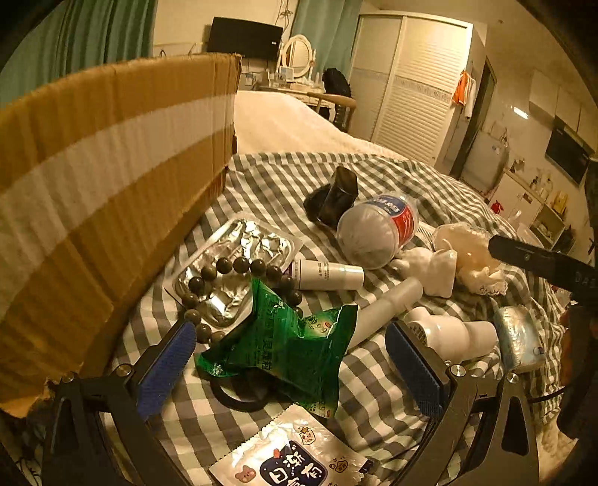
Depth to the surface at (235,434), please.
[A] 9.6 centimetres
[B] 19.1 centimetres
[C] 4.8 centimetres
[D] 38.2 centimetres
[A]
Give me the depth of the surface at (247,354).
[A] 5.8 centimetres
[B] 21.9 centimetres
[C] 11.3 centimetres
[C]
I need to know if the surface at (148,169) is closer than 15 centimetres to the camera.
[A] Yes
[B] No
[A]
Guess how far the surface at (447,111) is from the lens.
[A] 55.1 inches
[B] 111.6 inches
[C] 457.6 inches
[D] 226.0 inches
[A]
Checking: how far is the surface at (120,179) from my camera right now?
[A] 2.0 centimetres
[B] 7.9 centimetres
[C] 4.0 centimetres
[B]
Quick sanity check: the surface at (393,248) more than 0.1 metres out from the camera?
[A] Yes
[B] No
[A]
